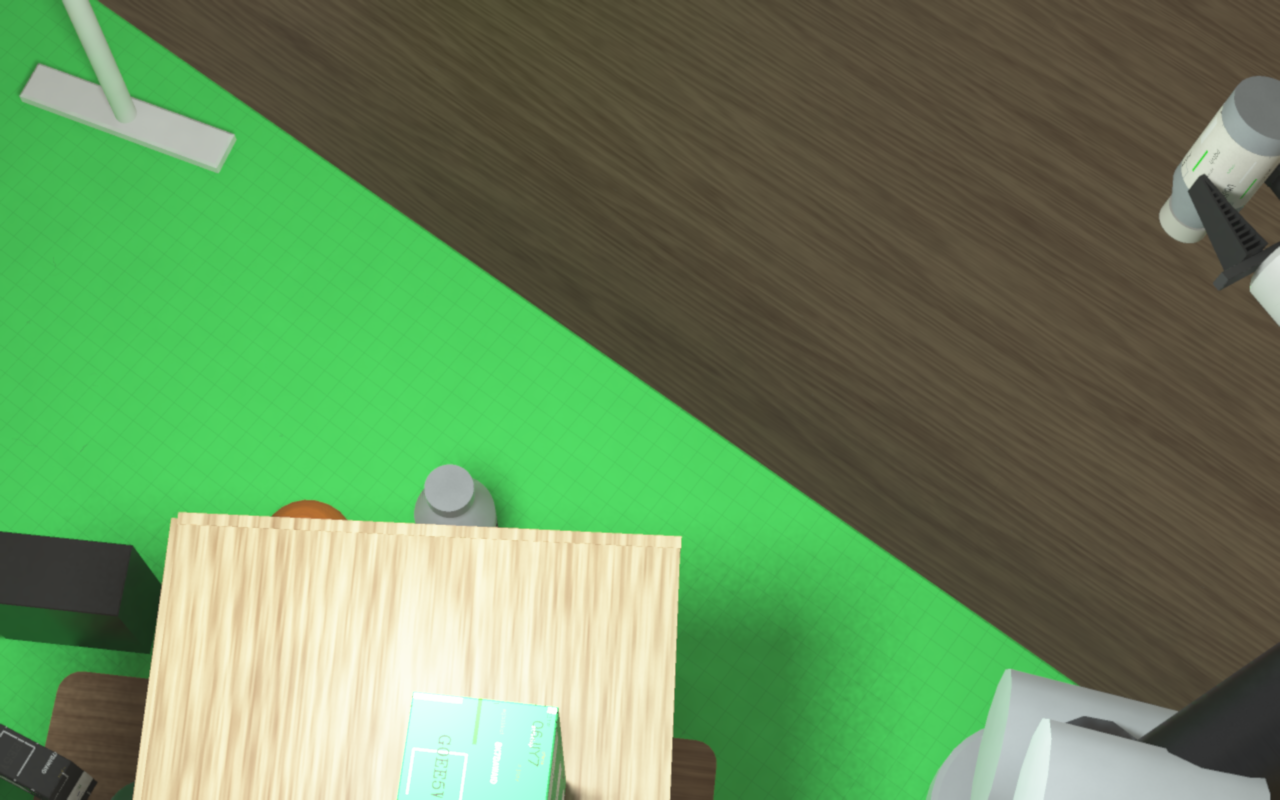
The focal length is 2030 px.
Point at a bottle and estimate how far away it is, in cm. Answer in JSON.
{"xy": [1228, 155], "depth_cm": 112.1}
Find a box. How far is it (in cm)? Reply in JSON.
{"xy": [77, 593], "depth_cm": 126.5}
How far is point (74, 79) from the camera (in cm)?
149.4
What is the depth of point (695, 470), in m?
1.403
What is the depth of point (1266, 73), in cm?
238.5
